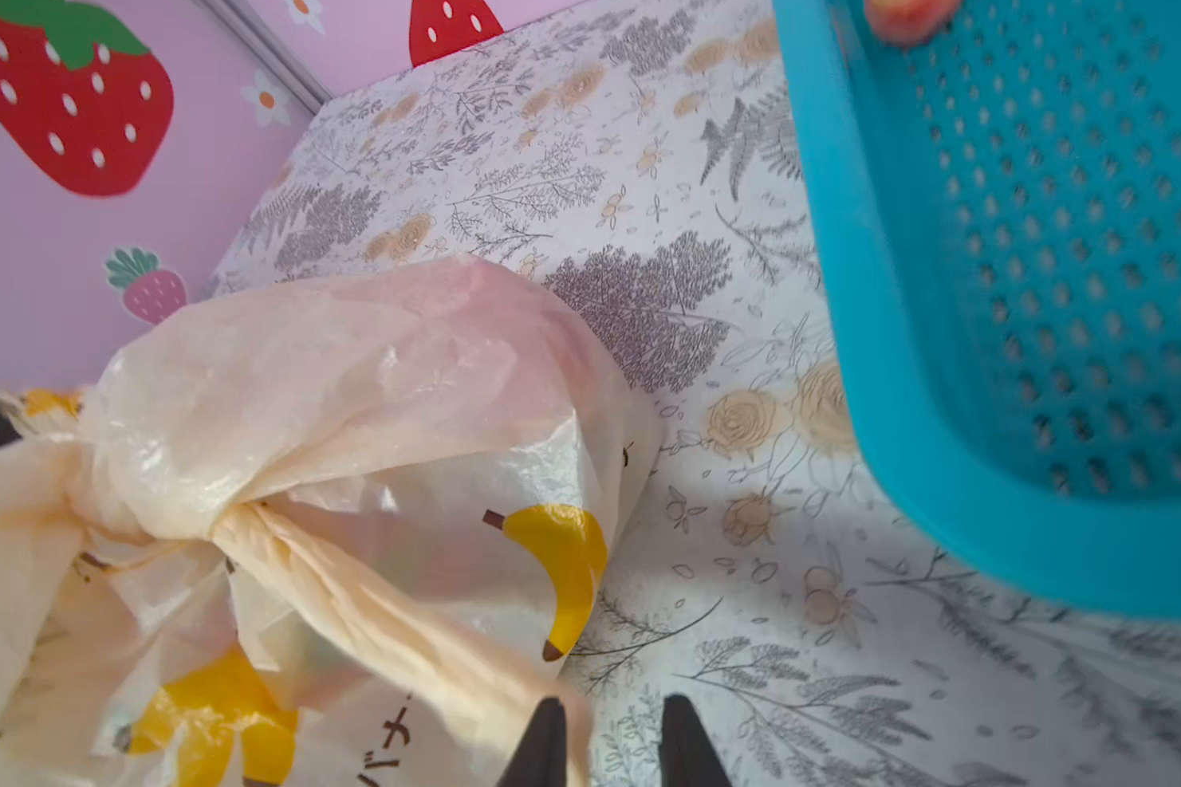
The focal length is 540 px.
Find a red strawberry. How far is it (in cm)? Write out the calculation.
Position in the image: (61, 72)
Edge pixels: (10, 133), (120, 22)
Size in pixels = √((120 − 10)² + (133 − 22)²) = 156 px
Real size ≈ 16.3 cm
Depth = focal length × real size ÷ size in pixels = 540 × 16.3 ÷ 156 = 56.4 cm
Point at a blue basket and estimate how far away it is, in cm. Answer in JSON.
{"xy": [1098, 185], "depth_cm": 18.8}
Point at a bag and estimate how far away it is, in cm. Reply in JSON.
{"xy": [221, 620], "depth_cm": 14.4}
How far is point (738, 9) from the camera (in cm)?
34.7
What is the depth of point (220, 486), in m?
0.139
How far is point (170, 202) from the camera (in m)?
0.649
